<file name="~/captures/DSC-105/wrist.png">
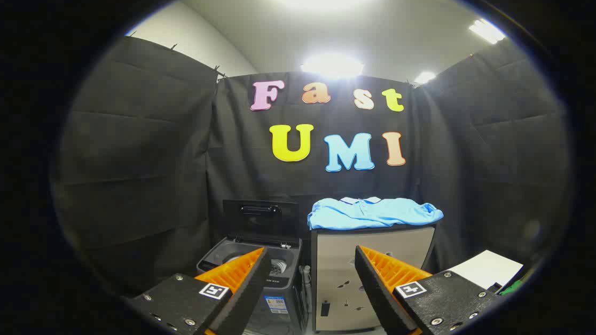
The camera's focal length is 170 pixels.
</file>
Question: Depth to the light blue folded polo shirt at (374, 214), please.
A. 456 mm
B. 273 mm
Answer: A.

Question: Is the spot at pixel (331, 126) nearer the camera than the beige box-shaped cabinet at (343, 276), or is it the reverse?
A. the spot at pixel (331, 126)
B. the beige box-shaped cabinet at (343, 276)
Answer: B.

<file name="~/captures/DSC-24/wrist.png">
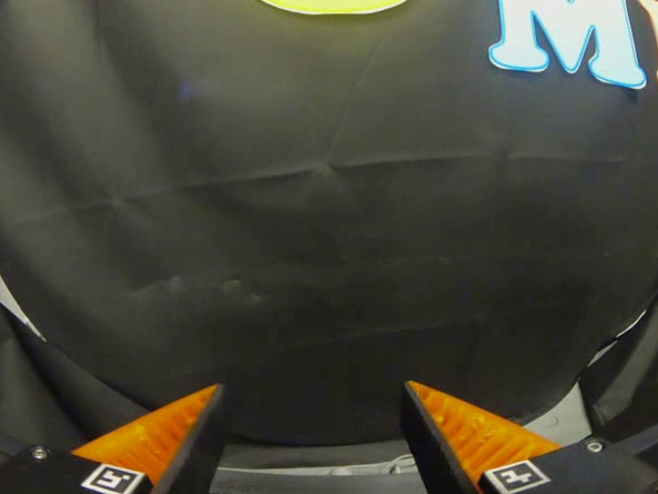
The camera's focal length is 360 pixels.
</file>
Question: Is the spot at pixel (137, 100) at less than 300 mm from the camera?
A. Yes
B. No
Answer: B.

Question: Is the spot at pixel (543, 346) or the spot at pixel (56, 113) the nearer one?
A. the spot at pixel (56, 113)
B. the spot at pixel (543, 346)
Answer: A.

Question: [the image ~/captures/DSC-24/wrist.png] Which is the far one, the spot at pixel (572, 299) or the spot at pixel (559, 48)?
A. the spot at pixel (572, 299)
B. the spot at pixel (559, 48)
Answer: A.

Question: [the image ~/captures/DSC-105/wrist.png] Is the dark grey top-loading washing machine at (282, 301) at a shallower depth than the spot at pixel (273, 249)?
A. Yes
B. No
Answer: A.

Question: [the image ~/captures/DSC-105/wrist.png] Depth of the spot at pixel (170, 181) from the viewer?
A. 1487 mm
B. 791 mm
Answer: B.

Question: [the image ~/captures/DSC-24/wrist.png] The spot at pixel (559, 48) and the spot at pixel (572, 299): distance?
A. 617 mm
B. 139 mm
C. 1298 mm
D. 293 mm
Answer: A.

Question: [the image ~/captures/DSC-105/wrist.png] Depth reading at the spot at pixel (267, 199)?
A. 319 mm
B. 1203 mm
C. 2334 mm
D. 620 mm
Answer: B.

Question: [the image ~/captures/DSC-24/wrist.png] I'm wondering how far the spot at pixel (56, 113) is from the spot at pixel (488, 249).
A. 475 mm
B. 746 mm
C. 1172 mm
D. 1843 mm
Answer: B.

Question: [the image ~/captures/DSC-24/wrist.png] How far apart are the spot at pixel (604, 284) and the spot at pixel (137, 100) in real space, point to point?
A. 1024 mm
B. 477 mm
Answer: A.

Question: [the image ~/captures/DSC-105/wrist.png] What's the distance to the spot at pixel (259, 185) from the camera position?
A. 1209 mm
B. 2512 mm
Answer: A.

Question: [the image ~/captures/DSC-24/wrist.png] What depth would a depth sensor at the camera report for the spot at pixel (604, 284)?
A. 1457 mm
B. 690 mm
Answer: B.

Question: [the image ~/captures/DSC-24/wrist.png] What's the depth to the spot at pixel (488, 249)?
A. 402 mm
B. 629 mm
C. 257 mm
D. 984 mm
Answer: B.

